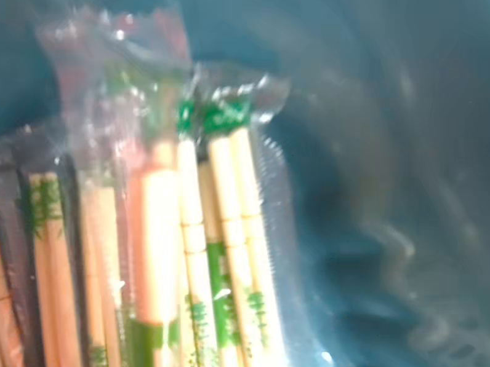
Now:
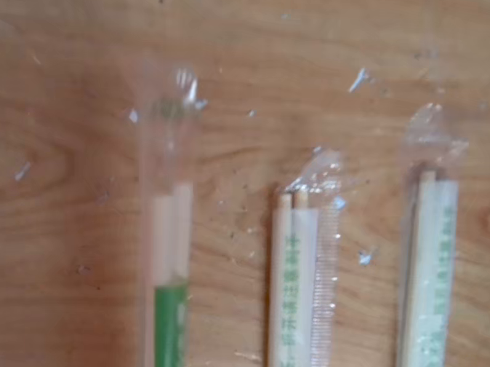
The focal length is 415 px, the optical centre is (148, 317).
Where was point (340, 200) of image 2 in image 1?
out of view
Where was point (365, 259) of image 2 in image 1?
out of view
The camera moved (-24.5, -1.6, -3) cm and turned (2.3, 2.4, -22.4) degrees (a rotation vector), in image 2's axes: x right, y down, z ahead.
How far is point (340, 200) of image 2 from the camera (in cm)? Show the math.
In image 1: out of view, so can't triangulate
Depth ≈ 12.0 cm
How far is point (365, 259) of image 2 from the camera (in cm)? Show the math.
In image 1: out of view, so can't triangulate
Depth ≈ 12.4 cm
